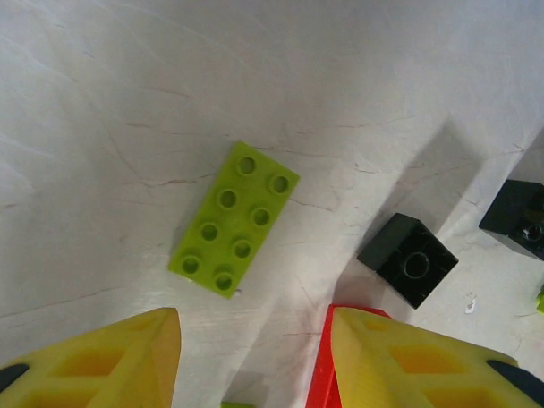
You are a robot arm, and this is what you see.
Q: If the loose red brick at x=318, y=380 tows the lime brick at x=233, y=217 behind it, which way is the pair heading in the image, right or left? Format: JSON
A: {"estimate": "right"}
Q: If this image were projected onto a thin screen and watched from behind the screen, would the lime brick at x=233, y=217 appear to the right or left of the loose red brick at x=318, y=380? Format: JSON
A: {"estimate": "right"}
